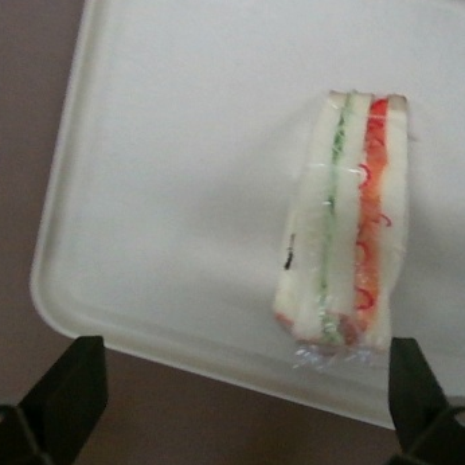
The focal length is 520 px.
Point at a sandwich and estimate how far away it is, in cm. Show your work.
Location: (343, 233)
Edges: (327, 354), (367, 92)
Size in the image = √((367 − 327)² + (354 − 92)²) = 265 px
True size ≈ 14.6 cm
Distance from the camera = focal length × true size / size in the image = 520 × 14.6 / 265 = 28.6 cm
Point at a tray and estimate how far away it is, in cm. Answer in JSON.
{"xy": [167, 54], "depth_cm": 30.6}
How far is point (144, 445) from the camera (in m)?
0.35
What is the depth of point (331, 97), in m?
0.30
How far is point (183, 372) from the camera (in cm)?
34.0
